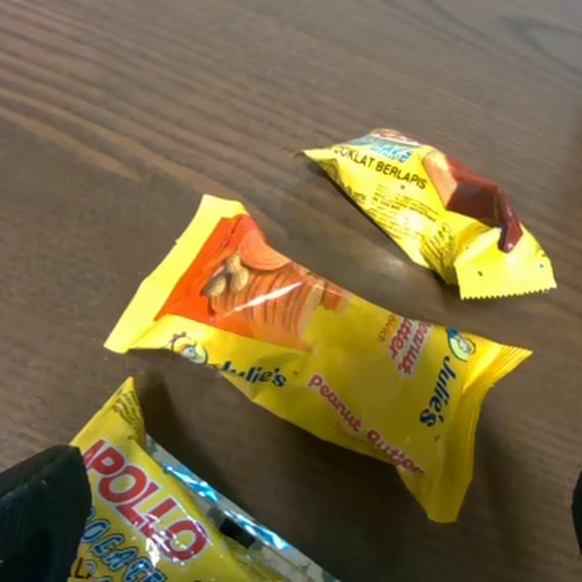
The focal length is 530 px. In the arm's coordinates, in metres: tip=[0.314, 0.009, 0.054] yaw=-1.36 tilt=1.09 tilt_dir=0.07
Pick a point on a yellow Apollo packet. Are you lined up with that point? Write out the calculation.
Yellow Apollo packet: pixel (172, 518)
Where the gripper would land, going straight down: (265, 538)
Gap right in the image ≈ -0.025 m
Gap up in the image ≈ -0.003 m
Image right, in the arm's axes = (cos(yaw), sin(yaw)) = (cos(-1.36), sin(-1.36)) = (0.209, -0.978)
Image up, in the arm's axes = (-sin(yaw), cos(yaw)) = (0.978, 0.209)
Move = gap right × image right + gap up × image up = -0.025 × (0.209, -0.978) + (-0.003) × (0.978, 0.209) = (-0.008, 0.024) m
Goal = tip + move = (0.314, 0.009) + (-0.008, 0.024) = (0.306, 0.033) m
Distance to move = √((-0.008)² + 0.024²) = 0.025 m
Lined up (within 0.02 m)? 0.025 ≥ 0.02, so no
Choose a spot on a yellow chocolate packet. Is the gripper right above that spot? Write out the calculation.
Yellow chocolate packet: pixel (429, 191)
Where the gripper would land, going straight down: (265, 538)
Gap right in the image ≈ 0.049 m
Gap up in the image ≈ 0.121 m
Image right, in the arm's axes = (cos(yaw), sin(yaw)) = (cos(-1.36), sin(-1.36)) = (0.209, -0.978)
Image up, in the arm's axes = (-sin(yaw), cos(yaw)) = (0.978, 0.209)
Move = gap right × image right + gap up × image up = 0.049 × (0.209, -0.978) + 0.121 × (0.978, 0.209) = (0.129, -0.023) m
Goal = tip + move = (0.314, 0.009) + (0.129, -0.023) = (0.443, -0.014) m
Distance to move = √(0.129² + (-0.023)²) = 0.131 m
Lined up (within 0.02 m)? 0.131 ≥ 0.02, so no
